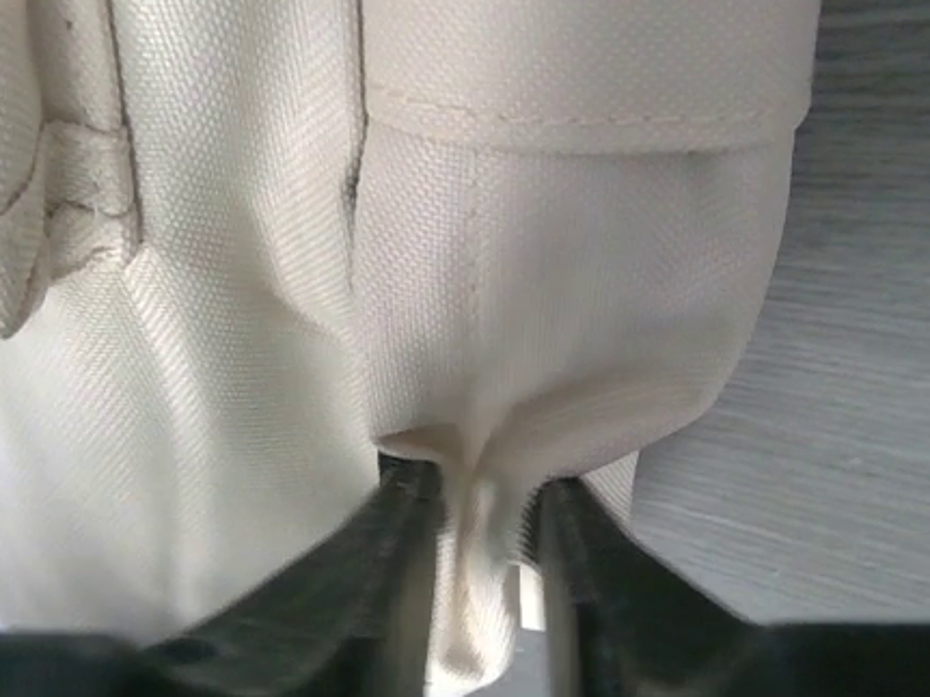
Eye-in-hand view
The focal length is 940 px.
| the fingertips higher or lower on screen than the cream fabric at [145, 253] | lower |
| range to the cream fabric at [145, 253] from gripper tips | 2.4 in |
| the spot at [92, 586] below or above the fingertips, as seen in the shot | below |
